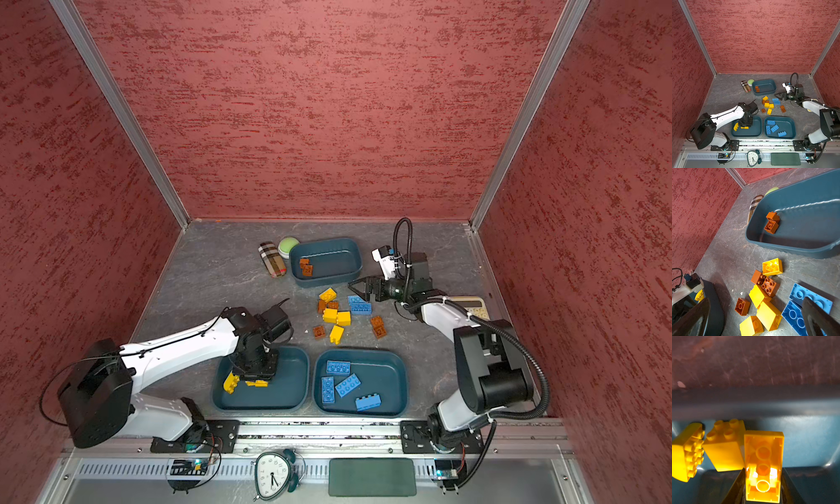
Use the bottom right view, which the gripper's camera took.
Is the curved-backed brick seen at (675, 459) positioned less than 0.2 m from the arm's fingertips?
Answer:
yes
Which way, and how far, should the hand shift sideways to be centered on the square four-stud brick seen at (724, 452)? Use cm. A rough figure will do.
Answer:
left by 3 cm
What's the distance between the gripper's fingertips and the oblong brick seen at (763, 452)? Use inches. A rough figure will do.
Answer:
around 1 in
